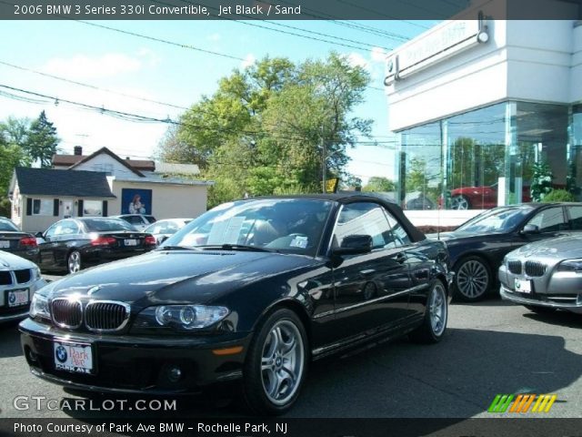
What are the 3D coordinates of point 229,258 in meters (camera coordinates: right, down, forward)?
(-0.45, 0.29, 4.11)

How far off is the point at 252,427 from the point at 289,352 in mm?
568

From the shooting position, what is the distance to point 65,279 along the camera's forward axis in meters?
4.08

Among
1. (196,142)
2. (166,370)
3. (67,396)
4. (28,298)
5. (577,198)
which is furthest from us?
(196,142)

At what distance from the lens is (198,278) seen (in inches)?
144

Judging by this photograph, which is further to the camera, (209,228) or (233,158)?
(233,158)

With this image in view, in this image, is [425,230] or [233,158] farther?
[233,158]

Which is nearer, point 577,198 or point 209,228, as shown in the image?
point 209,228

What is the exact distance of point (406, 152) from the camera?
1023 inches

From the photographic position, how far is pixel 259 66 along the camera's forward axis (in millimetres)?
63906

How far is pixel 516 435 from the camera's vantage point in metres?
3.46

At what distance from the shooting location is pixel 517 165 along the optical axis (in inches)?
781

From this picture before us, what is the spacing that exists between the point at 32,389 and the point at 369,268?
2792 mm

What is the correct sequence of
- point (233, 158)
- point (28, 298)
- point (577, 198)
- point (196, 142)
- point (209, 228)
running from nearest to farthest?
point (209, 228)
point (28, 298)
point (577, 198)
point (233, 158)
point (196, 142)

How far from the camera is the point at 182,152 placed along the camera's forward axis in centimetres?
7012

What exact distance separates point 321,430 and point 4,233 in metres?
7.81

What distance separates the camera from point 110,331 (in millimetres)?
3363

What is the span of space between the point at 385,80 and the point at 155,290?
972 inches

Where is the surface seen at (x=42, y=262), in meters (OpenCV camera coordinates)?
(-5.70, 1.01, 12.86)

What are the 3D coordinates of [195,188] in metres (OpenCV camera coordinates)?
(-6.59, -2.11, 38.91)

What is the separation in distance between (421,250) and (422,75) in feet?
65.3

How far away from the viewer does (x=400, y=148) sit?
26344mm

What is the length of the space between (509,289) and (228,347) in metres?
5.15
